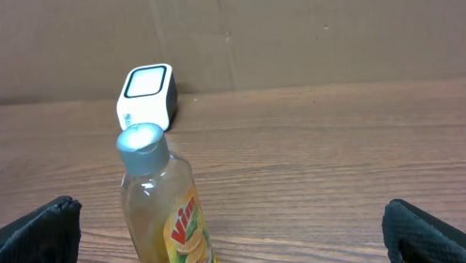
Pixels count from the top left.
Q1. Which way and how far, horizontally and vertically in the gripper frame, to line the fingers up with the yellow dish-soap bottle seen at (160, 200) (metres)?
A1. 0.055 m left / 0.079 m down

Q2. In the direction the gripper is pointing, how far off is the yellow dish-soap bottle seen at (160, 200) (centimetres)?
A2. 9.2 cm

